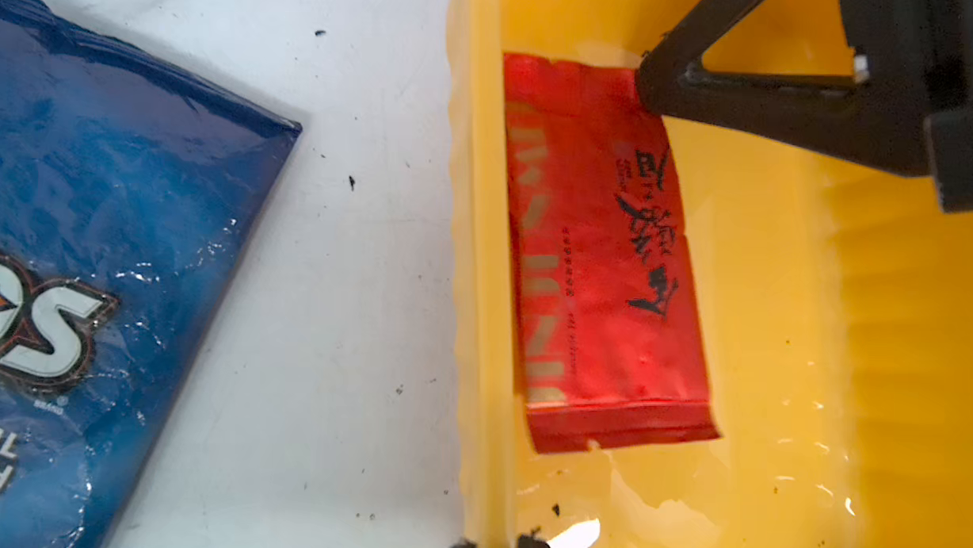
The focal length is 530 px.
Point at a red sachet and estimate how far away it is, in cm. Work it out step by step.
Pixel: (608, 323)
Opposite edges: (582, 65), (625, 445)
Span in pixels = √((625 − 582)² + (445 − 65)²) = 382 px
True span ≈ 10.1 cm
Depth = focal length × true span / span in pixels = 530 × 10.1 / 382 = 14.0 cm
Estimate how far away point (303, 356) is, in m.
0.17
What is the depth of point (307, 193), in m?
0.17
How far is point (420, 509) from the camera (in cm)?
16.6
